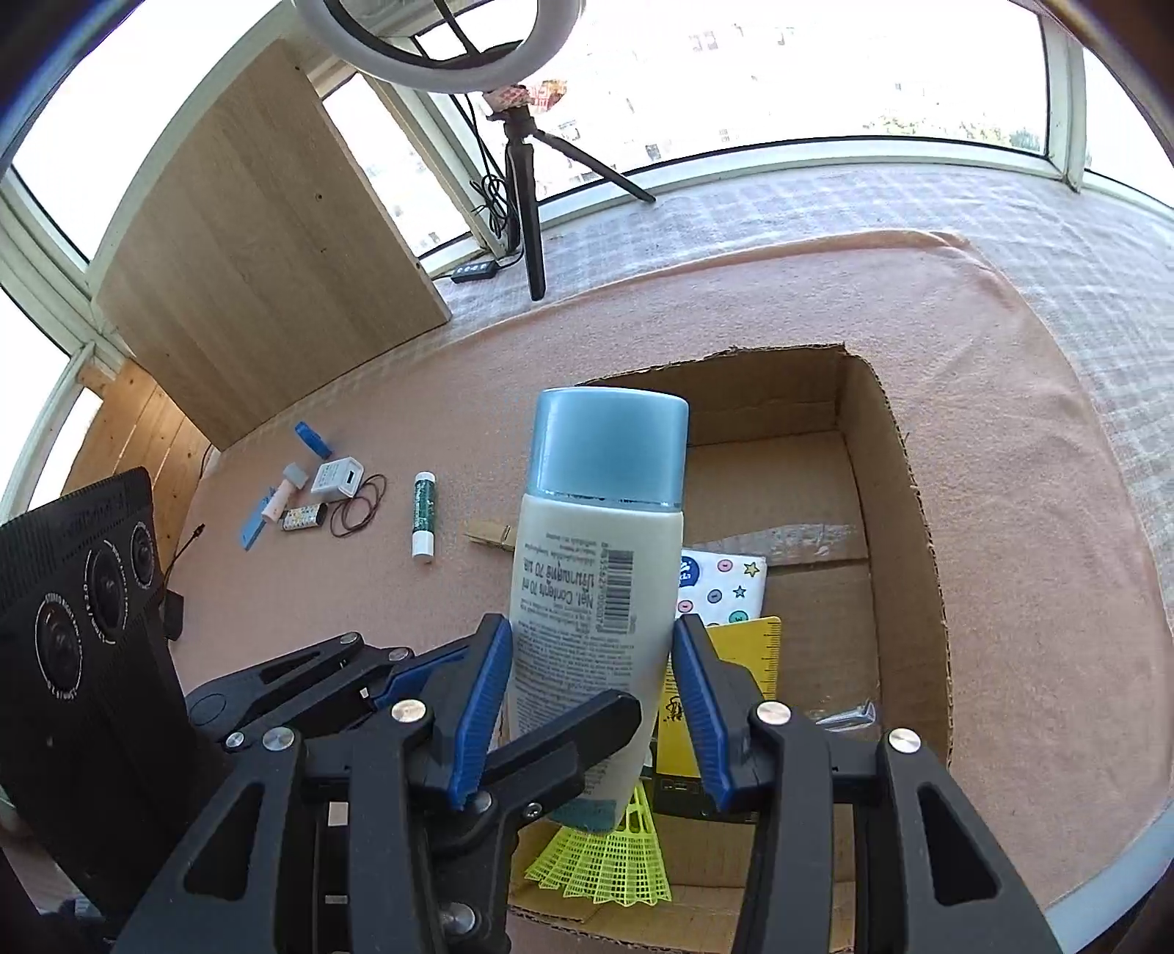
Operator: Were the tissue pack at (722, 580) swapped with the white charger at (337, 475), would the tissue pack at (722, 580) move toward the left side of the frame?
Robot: Yes
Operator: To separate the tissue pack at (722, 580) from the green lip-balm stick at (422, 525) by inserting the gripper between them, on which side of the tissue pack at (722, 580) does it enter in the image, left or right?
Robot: Left
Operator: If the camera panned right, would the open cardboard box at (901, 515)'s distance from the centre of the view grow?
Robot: No
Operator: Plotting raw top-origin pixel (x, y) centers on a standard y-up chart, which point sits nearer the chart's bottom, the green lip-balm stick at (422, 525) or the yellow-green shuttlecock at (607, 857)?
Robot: The green lip-balm stick
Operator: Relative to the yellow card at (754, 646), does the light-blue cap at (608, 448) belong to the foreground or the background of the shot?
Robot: The foreground
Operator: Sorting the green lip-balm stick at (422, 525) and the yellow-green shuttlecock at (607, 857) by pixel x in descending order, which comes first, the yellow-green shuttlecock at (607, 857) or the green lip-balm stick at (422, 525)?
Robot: The yellow-green shuttlecock
